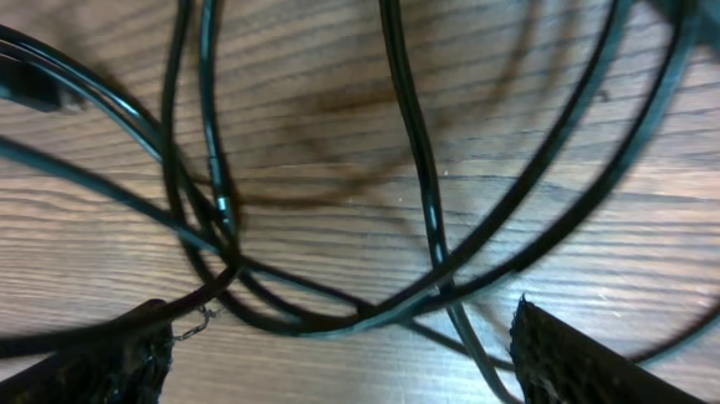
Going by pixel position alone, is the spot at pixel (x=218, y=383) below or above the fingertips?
below
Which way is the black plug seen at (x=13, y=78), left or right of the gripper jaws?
left
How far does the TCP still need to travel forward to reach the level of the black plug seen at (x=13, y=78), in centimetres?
7.7
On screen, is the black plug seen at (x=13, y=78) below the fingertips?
no
